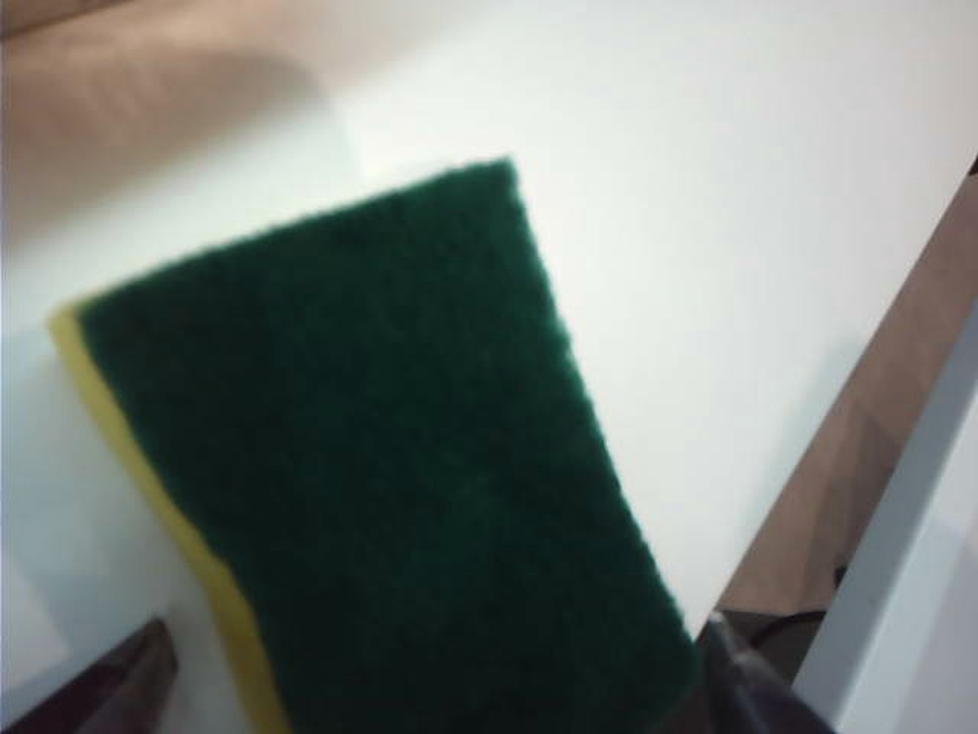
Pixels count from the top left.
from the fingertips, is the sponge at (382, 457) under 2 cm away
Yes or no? no
